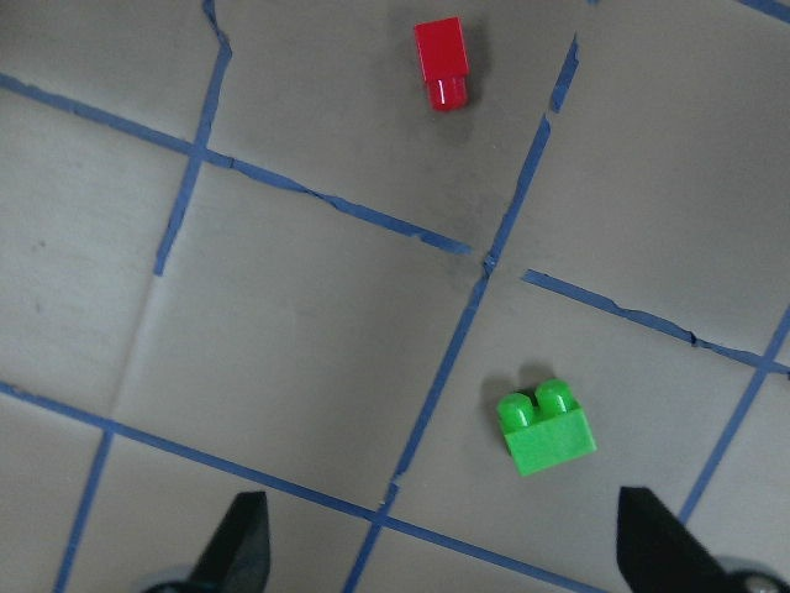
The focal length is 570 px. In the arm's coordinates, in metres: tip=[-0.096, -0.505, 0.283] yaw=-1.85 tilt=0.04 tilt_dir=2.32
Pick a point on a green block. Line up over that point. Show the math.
Green block: pixel (549, 433)
Where the gripper would land: (421, 315)
Error right in the image ≈ 0.097 m
Error up in the image ≈ -0.088 m
Image right, in the arm's axes = (cos(yaw), sin(yaw)) = (cos(-1.85), sin(-1.85)) = (-0.276, -0.961)
Image up, in the arm's axes = (-sin(yaw), cos(yaw)) = (0.961, -0.276)
Move = error right × image right + error up × image up = 0.097 × (-0.276, -0.961) + (-0.088) × (0.961, -0.276) = (-0.111, -0.069) m
New position = tip + move = (-0.096, -0.505) + (-0.111, -0.069) = (-0.207, -0.574) m
Distance to move = √((-0.111)² + (-0.069)²) = 0.131 m
Lined up to begin with (within 0.02 m)? 0.131 ≥ 0.02, so no
